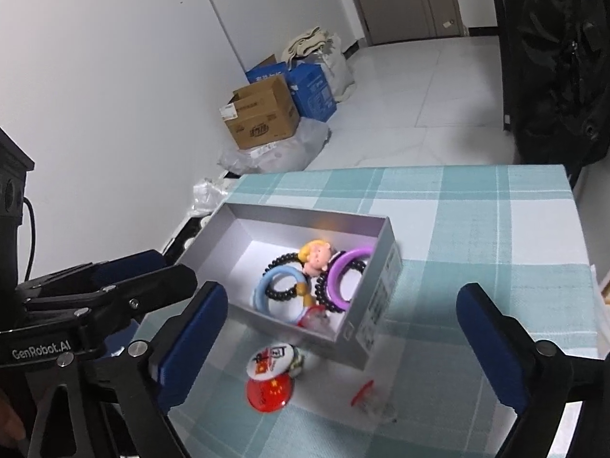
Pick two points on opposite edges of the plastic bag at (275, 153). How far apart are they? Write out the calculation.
True span ≈ 45.6 cm
Opposite edges: (231, 171), (329, 133)
Span in the image = √((329 - 231)² + (171 - 133)²) = 105 px
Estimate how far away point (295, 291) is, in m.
0.252
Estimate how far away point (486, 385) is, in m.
0.150
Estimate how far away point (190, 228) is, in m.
1.048
